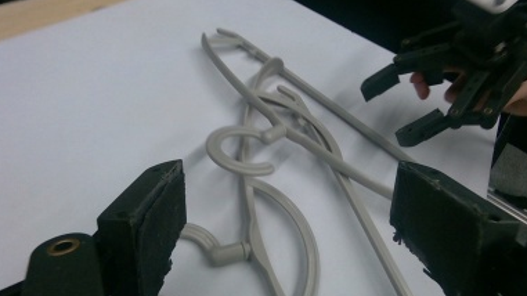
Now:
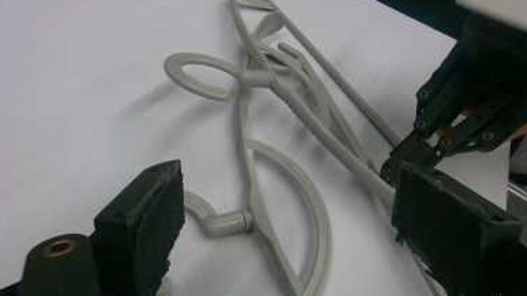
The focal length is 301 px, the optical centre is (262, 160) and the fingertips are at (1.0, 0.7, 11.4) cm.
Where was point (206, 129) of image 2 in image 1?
[212, 168]
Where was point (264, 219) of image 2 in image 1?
[260, 248]
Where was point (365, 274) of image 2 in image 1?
out of view
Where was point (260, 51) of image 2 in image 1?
[259, 99]
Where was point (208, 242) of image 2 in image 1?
[212, 270]
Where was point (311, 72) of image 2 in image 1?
[308, 109]
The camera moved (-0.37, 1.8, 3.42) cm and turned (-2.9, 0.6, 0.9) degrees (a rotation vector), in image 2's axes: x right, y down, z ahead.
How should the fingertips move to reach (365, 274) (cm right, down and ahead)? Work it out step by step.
Same point in image 1: out of view, so can't triangulate
Depth by eye ≈ 19.7 cm
Right of the camera = (x − centre x) × depth ÷ focal length = (365 − 262) × 19.7 ÷ 301 = 6.7 cm
Down from the camera = (y − centre y) × depth ÷ focal length = (274 − 160) × 19.7 ÷ 301 = 7.5 cm
Offset = (right, down, depth) − fingertips = (6.7, 7.5, 19.7) − (1.0, 0.7, 11.4) = (5.7, 6.8, 8.3) cm
Would closing now pinch that exact spot? no
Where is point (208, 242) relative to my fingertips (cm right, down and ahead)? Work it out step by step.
Same point in image 1: (212, 270)
Lens distortion: small
Corrected for the turn = (212, 270) rotated by (2.9, -0.6, -0.9) degrees = (211, 254)
Disparity in y = 254 − 242 = 12 px
Pixels from centre = 254 − 160 = 94 px
Depth = (focal length × move down − pixels from centre × move ahead) ÷ disparity = (301 × 1.8 − 94 × 3.42) ÷ 12 = (541.8 − 321.48) ÷ 12 = 220.32 ÷ 12 = 18.4 cm
Right of the camera = (x − centre x) × depth ÷ focal length = (208 − 262) × 18.4 ÷ 301 = -3.3 cm
Down from the camera = (y − centre y) × depth ÷ focal length = (242 − 160) × 18.4 ÷ 301 = 5.0 cm
Offset = (right, down, depth) − fingertips = (-3.3, 5.0, 18.4) − (1.0, 0.7, 11.4) = (-4.3, 4.3, 7.0) cm
Would closing now pinch that exact spot? no
